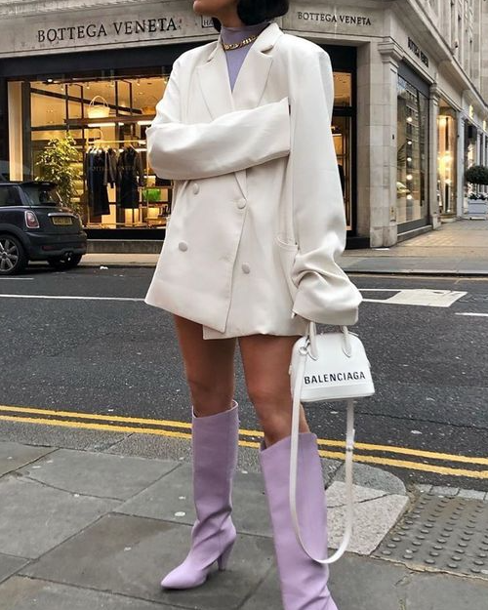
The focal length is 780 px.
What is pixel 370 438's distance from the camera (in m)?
4.44

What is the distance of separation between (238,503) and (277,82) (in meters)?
1.88

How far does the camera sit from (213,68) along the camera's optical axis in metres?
2.35

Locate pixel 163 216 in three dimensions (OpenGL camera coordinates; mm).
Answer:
(-1936, 2139, -18604)

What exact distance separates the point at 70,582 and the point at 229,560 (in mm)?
552

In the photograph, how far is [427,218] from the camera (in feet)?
82.0

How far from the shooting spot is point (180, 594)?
260 cm

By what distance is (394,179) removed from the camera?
1822 centimetres

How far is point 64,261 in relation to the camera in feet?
49.3

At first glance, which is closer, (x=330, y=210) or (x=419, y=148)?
(x=330, y=210)

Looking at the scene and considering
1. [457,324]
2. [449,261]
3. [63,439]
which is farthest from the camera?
[449,261]

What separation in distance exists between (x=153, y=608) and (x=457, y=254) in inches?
551

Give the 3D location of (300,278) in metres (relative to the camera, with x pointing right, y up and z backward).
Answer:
(0.15, 0.07, -2.11)

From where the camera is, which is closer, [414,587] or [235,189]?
[235,189]

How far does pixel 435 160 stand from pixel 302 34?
1041 centimetres

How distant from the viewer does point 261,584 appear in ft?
8.73

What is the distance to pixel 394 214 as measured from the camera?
18426 mm

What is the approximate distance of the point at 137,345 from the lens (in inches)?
277

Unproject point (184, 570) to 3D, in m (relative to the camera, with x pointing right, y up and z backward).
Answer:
(-0.20, -0.88, -2.63)

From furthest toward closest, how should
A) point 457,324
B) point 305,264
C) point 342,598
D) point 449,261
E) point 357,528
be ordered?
point 449,261 > point 457,324 > point 357,528 > point 342,598 > point 305,264

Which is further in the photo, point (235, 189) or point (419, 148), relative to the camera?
point (419, 148)

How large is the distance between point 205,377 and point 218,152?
2.40 ft

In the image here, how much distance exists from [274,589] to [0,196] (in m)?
12.7
